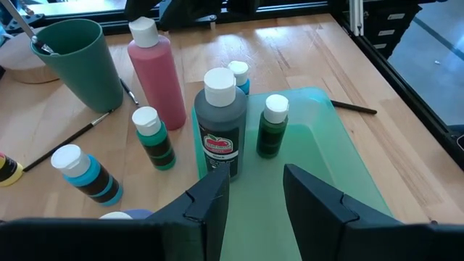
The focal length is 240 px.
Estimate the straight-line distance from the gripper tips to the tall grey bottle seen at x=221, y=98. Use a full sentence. From the fingertips, the distance to the tall grey bottle seen at x=221, y=98 comes to 10.2 centimeters.
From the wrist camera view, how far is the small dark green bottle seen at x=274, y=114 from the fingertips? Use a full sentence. The gap between the jaw tips and the small dark green bottle seen at x=274, y=114 is about 16.4 centimeters.
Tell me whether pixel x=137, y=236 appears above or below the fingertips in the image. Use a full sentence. In the image, pixel x=137, y=236 is below the fingertips.
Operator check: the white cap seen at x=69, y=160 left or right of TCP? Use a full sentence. To line up with the white cap seen at x=69, y=160, the gripper must shift left.
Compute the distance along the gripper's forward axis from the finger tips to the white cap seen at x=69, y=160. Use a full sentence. The along-axis distance from the fingertips to the white cap seen at x=69, y=160 works out to 10.2 centimeters.
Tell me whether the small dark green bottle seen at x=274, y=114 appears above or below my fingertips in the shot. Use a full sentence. In the shot, the small dark green bottle seen at x=274, y=114 is above the fingertips.
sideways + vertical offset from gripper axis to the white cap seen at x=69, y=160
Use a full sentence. In gripper coordinates, pointing the fingers straight at the white cap seen at x=69, y=160 calls for a shift of 16.7 centimeters left and 4.5 centimeters down.
